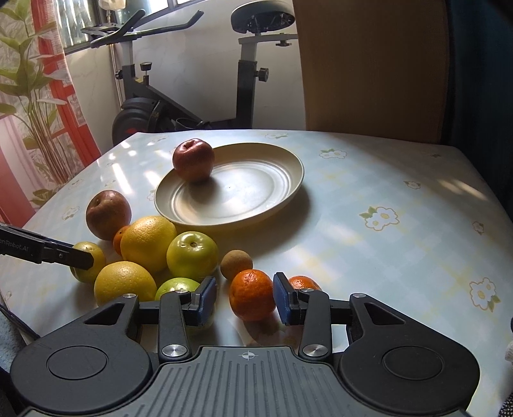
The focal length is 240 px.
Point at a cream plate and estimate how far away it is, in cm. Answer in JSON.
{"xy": [253, 180], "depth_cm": 32.8}
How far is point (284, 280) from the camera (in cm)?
12.3
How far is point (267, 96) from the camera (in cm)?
103.7
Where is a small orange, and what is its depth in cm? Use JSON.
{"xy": [300, 281], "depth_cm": 15.3}
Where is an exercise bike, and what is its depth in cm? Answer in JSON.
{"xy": [148, 110], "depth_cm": 95.1}
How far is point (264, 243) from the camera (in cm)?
24.5
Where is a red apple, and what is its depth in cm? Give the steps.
Pixel: (193, 157)
Edges: (172, 160), (214, 160)
Size in the image = 214 - 172 = 42 px
Real size: about 5.9 cm
Depth = focal length * real size / size in the image = 240 * 5.9 / 42 = 33.7 cm
